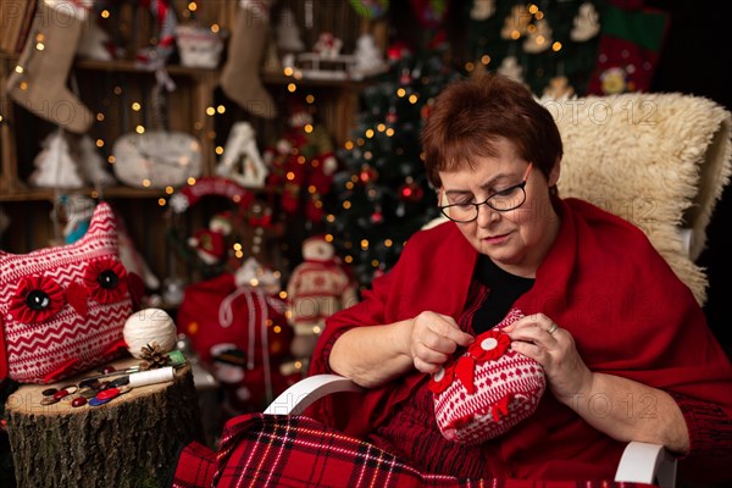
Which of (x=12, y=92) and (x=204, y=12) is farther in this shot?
(x=204, y=12)

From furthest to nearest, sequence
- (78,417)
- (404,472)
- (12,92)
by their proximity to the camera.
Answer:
1. (12,92)
2. (78,417)
3. (404,472)

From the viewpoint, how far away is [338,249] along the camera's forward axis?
3322 millimetres

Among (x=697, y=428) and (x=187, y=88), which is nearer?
(x=697, y=428)

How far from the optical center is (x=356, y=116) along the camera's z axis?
10.7 ft

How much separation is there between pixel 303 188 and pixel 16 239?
144 cm

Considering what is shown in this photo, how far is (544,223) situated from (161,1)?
240cm

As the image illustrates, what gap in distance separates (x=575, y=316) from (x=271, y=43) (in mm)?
2486

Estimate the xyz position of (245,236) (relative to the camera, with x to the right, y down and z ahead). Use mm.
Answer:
(-656, -43, 3510)

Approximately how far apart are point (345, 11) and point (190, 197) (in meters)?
1.46

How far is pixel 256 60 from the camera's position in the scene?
3.17 metres

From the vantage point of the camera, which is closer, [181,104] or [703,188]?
[703,188]

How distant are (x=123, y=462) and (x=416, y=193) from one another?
1825 mm

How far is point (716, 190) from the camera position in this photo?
161 centimetres

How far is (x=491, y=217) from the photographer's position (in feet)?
4.14

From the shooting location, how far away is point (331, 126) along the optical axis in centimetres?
372

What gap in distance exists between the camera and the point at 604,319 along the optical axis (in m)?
1.28

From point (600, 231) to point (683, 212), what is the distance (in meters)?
0.35

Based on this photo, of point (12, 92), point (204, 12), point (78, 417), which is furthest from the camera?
point (204, 12)

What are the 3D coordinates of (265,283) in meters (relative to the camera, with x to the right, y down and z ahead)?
(-0.47, 0.19, 3.02)

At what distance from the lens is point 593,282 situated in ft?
4.33

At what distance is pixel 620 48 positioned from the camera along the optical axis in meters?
2.94

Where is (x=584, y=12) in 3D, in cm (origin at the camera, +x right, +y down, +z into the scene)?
(104, -109, 304)
